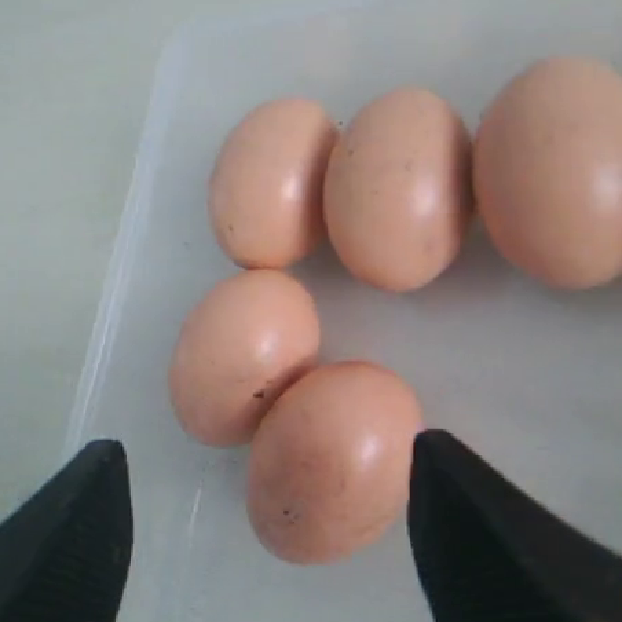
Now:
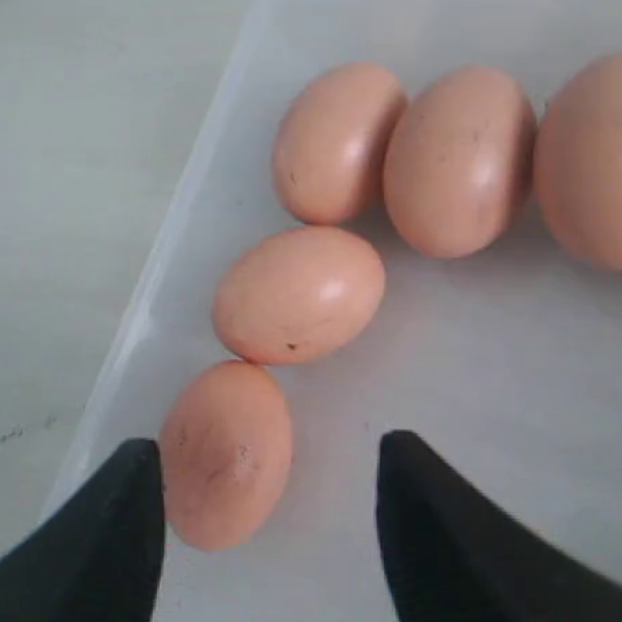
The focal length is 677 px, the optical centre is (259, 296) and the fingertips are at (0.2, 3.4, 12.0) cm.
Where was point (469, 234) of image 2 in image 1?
[420, 265]
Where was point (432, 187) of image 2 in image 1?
[372, 223]
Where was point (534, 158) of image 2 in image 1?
[474, 180]
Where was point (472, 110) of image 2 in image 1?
[400, 139]
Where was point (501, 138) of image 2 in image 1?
[436, 163]
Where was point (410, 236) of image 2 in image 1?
[361, 272]
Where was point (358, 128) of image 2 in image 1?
[290, 169]
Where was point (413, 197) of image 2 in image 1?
[356, 234]
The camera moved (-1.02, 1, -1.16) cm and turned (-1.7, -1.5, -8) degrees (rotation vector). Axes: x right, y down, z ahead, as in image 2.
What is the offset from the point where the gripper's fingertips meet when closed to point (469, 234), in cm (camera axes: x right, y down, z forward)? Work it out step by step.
Same point in image 1: (420, 265)
Lens distortion: small
With the camera's turn undone = (420, 265) rotated by (1.7, 1.5, 8) degrees = (443, 269)
Shift in y = 269 - 234 = 35 px
Pixels from centre = 269 - 296 = -27 px
Depth = (focal length × move down - pixels from centre × move ahead) / shift = (677 × 1 - (-27) × (-1.16)) / 35 = (677 - 31.32) / 35 = 645.68 / 35 = 18.4 cm
Right of the camera = (x - centre x) × depth / focal length = (469 - 259) × 18.4 / 677 = 5.7 cm
Down from the camera = (y - centre y) × depth / focal length = (234 - 296) × 18.4 / 677 = -1.7 cm
Offset = (right, down, depth) - fingertips = (5.7, -1.7, 18.4) - (0.2, 3.4, 12.0) = (5.5, -5.1, 6.4) cm
Between the fingers? no
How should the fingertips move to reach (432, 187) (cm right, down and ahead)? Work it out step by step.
Same point in image 1: (372, 223)
Lens distortion: small
With the camera's turn undone = (372, 223) rotated by (1.7, 1.5, 8) degrees = (401, 220)
Shift in y = 220 - 187 = 33 px
Pixels from centre = 220 - 296 = -76 px
Depth = (focal length × move down - pixels from centre × move ahead) / shift = (677 × 1 - (-76) × (-1.16)) / 33 = (677 - 88.16) / 33 = 588.84 / 33 = 17.8 cm
Right of the camera = (x - centre x) × depth / focal length = (432 - 259) × 17.8 / 677 = 4.5 cm
Down from the camera = (y - centre y) × depth / focal length = (187 - 296) × 17.8 / 677 = -2.9 cm
Offset = (right, down, depth) - fingertips = (4.5, -2.9, 17.8) - (0.2, 3.4, 12.0) = (4.3, -6.3, 5.8) cm
Between the fingers? no
